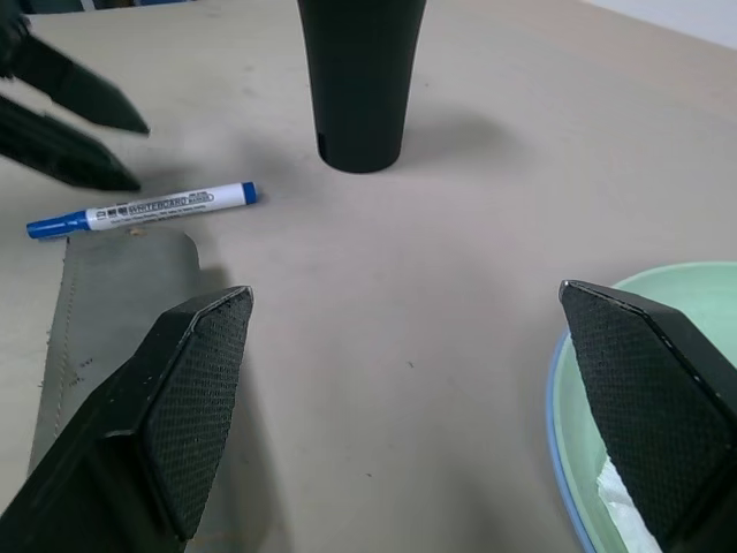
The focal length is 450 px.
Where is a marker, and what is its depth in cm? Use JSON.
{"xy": [236, 195], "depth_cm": 26.5}
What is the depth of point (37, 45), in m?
0.24
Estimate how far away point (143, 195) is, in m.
0.28
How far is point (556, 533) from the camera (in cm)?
15.1
